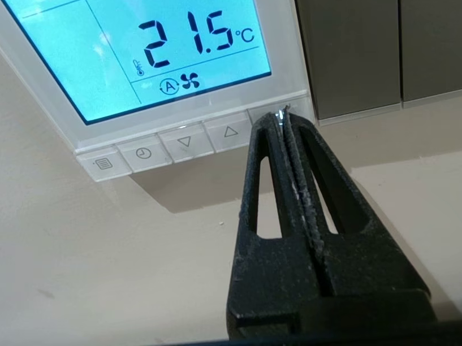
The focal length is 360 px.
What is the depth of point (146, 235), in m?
0.17
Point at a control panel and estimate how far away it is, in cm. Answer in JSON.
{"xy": [286, 24], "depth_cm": 9.8}
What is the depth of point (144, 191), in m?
0.16
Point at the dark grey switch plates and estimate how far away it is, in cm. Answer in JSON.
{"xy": [442, 18], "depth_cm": 10.1}
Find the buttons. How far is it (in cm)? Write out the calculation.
Location: (184, 141)
Edge pixels: (166, 148), (208, 137)
Apparent span = √((208 − 166)² + (148 − 137)²) = 43 px
Physical span ≈ 1.5 cm
Depth = focal length × physical span / apparent span = 360 × 1.5 / 43 = 12.6 cm
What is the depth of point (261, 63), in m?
0.10
